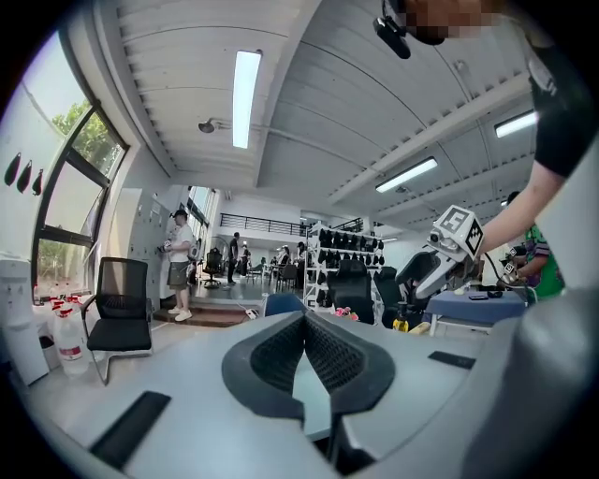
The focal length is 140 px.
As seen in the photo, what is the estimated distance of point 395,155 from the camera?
6.396 ft

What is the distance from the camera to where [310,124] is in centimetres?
173.6

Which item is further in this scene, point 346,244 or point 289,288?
point 289,288

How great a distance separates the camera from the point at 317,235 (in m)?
3.14

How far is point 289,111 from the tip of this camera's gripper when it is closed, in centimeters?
231.7

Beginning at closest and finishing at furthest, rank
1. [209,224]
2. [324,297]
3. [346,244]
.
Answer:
[324,297] → [346,244] → [209,224]

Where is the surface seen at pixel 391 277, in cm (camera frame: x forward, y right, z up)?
(188.0, 134.2, -55.1)

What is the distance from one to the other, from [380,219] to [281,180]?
3.48m

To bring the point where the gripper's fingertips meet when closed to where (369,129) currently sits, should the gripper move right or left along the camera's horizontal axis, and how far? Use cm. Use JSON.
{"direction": "right", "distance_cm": 99.7}

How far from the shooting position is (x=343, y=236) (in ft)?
10.83

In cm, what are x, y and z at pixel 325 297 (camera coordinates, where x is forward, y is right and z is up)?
(286.7, 49.3, -122.2)

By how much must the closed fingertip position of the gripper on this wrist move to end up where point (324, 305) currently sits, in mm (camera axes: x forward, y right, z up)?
(2753, 470, -1341)

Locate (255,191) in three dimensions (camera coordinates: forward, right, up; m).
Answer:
(3.268, -1.128, 1.214)

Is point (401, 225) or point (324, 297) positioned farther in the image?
point (401, 225)

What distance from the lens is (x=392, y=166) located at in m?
2.11

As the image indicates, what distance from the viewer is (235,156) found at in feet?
7.86

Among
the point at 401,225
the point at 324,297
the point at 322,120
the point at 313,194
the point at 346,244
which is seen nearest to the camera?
the point at 322,120

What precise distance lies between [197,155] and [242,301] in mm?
3352

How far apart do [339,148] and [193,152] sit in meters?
2.80

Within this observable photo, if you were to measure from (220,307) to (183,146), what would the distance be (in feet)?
10.92

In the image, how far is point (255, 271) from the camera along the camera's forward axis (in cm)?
536.1

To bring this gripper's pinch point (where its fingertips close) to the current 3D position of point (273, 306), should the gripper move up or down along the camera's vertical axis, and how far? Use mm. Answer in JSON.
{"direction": "down", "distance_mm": 514}

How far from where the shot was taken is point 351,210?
4270 millimetres

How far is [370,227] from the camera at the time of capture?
4.32 m

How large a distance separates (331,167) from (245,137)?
1.80 metres

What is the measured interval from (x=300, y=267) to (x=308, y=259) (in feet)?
2.81

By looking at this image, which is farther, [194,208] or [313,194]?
[194,208]
